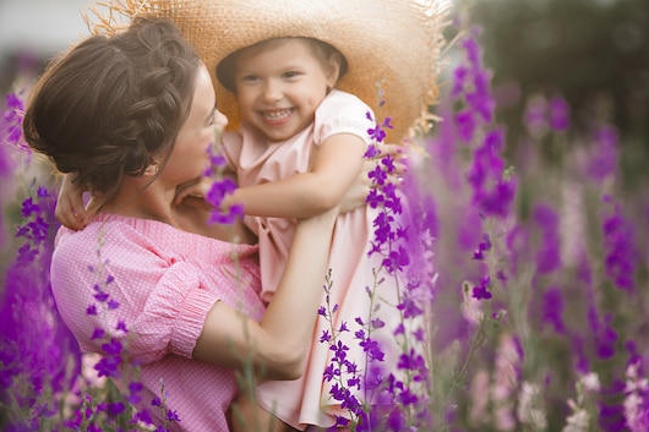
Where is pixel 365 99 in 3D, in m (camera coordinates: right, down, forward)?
(0.10, -0.28, 2.16)

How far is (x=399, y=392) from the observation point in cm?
183

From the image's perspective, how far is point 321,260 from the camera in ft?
6.00

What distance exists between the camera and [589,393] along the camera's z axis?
8.82ft

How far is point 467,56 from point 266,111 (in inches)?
26.8

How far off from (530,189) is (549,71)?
5515mm

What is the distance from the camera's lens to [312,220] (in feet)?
6.09

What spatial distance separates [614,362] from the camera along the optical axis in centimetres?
327

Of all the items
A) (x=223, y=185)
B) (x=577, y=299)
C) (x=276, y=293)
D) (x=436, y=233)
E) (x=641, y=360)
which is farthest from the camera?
(x=577, y=299)

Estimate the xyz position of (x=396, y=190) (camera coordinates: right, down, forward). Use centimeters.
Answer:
(16, -6, 196)

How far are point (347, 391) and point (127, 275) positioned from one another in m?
0.48

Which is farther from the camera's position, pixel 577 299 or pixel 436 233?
pixel 577 299

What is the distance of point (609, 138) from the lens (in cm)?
468

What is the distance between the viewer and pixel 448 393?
187 cm

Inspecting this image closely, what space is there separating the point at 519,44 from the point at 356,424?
10.0 metres

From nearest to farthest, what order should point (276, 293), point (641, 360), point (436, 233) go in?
point (276, 293), point (641, 360), point (436, 233)

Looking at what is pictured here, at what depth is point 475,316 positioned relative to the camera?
1.91 metres

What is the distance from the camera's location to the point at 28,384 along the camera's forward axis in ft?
6.78

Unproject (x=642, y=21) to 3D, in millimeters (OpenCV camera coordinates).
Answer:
(3719, -2279, 10313)

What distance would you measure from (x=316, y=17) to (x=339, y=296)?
1.98ft

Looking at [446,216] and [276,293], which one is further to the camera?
[446,216]

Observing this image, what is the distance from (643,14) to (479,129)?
28.9ft
